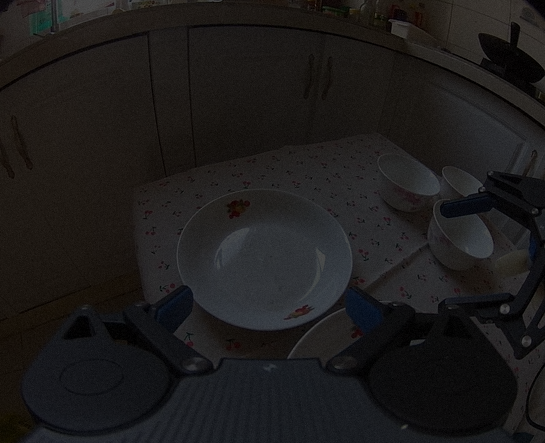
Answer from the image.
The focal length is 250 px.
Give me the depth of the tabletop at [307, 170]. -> The camera is 41.4 cm from the tabletop at [307, 170].
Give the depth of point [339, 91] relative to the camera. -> About 71.7 cm from the camera.
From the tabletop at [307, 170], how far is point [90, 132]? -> They're about 47.8 cm apart.
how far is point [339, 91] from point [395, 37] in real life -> Somewhere around 30.0 cm.
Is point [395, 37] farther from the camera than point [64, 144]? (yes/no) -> yes
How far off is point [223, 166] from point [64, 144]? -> 39.4 cm or so.
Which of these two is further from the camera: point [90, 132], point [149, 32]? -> Point [90, 132], by depth.
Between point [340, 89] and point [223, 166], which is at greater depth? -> The farther one is point [340, 89].
